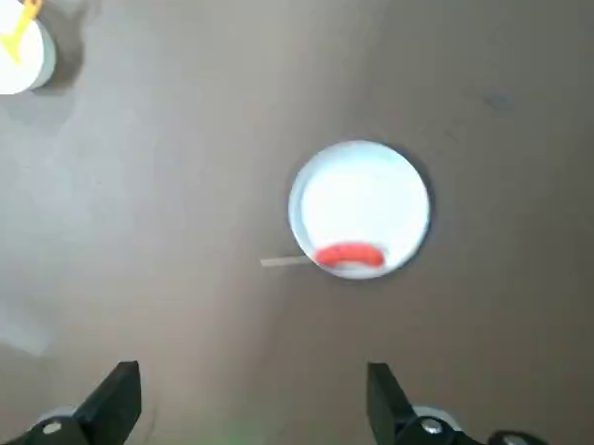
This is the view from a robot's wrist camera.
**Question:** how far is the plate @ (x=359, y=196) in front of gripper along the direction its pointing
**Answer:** For the fingertips to be even with the plate @ (x=359, y=196), the arm must advance 38.6 cm.

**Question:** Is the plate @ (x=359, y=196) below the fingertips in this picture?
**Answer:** No.

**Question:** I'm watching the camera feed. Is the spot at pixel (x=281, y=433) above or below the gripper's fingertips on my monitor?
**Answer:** The spot at pixel (x=281, y=433) appears below the gripper's fingertips in the image.

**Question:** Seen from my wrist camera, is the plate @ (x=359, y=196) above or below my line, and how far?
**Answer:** According to the wrist camera, the plate @ (x=359, y=196) sits relative to the claw's center line at 5.9 cm up.

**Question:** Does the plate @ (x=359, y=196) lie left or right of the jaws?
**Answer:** Aligning the TCP with the plate @ (x=359, y=196) requires a shift to the right.

